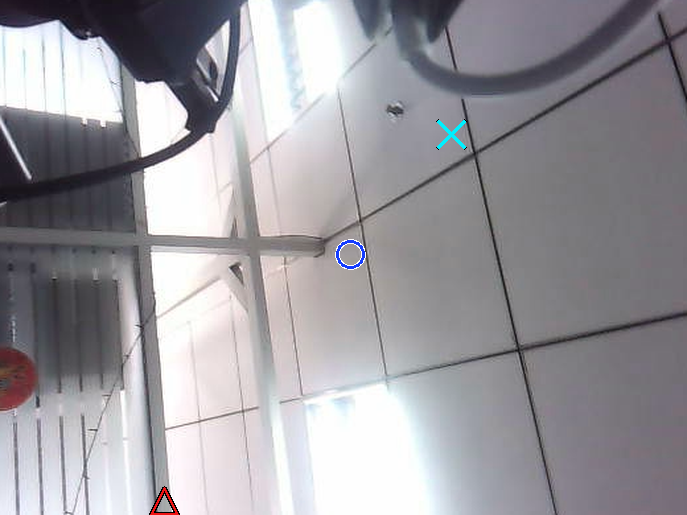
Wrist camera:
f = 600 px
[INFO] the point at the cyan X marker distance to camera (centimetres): 176
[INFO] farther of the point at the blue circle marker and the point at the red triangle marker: point at the blue circle marker
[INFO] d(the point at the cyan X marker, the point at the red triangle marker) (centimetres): 135
